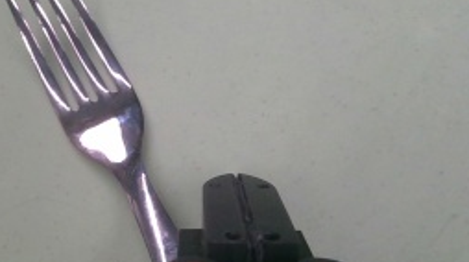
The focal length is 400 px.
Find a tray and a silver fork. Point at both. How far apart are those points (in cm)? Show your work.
Tray: at (373, 85), depth ≈ 12.7 cm
Silver fork: at (95, 102), depth ≈ 12.4 cm
Difference in the image plane ≈ 8.8 cm
Depth difference = 12.7 − 12.4 = 0.3 cm
Total distance = √(difference in the image plane² + depth difference²) = √(8.8² + 0.3²) = 8.8 cm
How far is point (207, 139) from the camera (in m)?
0.123
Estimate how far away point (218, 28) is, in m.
0.131
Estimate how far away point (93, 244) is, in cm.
11.5
